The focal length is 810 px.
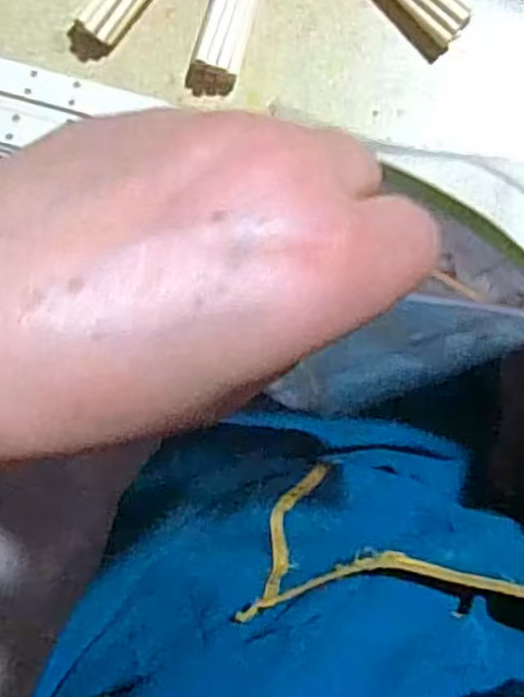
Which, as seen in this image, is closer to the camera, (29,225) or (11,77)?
(29,225)

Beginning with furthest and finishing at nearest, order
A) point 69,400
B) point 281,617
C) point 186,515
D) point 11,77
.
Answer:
point 186,515 → point 281,617 → point 11,77 → point 69,400

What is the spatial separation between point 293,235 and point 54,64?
0.241 metres

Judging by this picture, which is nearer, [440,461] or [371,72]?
[371,72]

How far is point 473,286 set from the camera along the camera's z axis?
31.0cm

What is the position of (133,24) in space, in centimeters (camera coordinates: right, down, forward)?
(-5.8, -14.8, 36.1)

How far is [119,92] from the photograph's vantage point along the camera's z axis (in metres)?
0.359

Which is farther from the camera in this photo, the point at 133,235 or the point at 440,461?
the point at 440,461

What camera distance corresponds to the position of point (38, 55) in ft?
1.189

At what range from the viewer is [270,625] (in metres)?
0.415

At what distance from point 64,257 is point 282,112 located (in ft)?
0.723

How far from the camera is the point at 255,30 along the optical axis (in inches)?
14.15

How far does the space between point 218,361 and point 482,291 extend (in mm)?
168

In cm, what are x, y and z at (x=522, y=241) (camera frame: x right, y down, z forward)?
(9.1, -3.7, 27.6)

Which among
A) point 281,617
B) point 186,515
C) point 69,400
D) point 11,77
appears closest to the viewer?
point 69,400

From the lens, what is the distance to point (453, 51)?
0.352m

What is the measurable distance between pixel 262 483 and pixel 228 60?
261 millimetres

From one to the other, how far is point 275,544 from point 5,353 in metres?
0.344

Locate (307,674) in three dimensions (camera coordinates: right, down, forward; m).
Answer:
(0.020, 0.141, 0.363)

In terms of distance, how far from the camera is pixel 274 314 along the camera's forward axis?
6.77 inches

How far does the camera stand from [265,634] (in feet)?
1.345

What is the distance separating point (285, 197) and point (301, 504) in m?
0.344

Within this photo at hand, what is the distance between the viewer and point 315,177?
176 mm
